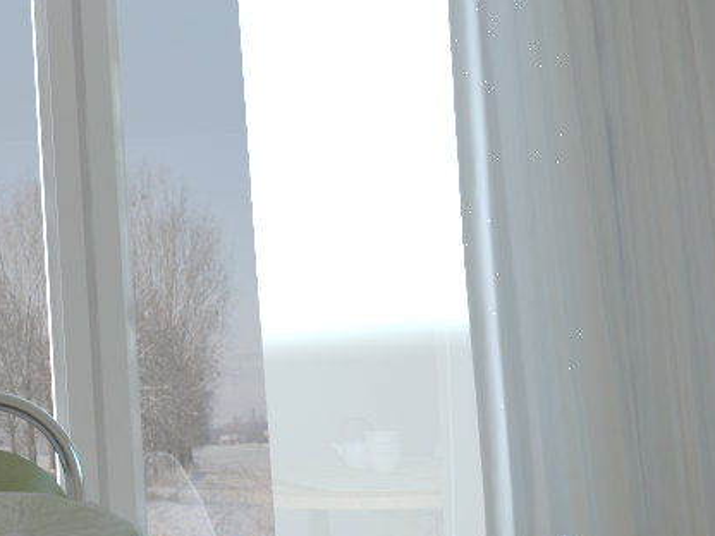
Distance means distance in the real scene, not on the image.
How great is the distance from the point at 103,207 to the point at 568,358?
3.97 feet

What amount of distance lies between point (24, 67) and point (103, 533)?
133 inches

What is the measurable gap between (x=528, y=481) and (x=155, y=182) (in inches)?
46.7

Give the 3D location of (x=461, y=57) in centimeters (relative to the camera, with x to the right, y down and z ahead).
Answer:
(26, -54, 396)

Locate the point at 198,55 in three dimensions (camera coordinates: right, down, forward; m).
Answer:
(-0.41, -0.54, 3.87)

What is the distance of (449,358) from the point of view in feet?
13.1

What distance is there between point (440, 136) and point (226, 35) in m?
0.63

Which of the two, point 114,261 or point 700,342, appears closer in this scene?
point 114,261

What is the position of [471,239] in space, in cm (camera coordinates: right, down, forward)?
(28, -7, 393)

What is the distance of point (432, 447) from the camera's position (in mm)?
3973

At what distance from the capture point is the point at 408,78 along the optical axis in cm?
404

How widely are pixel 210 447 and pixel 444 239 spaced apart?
0.82 m

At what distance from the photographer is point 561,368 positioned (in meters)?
3.88

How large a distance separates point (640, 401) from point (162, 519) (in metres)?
1.23

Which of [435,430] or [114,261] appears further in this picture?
[435,430]

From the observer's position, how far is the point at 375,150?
157 inches

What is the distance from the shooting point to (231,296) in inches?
151

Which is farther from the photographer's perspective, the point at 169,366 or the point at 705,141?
the point at 705,141

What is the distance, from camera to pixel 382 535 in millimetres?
3913

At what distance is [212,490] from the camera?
3.79 meters

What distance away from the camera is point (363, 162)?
13.1ft
